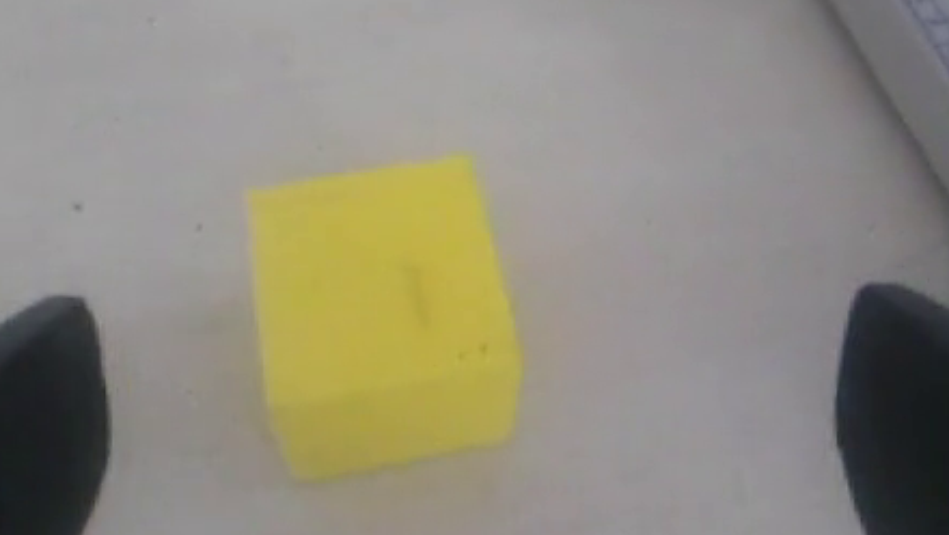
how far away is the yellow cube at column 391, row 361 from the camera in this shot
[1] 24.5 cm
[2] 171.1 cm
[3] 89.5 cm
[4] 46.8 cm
1
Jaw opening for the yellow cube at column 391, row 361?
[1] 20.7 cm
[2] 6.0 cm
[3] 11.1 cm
2
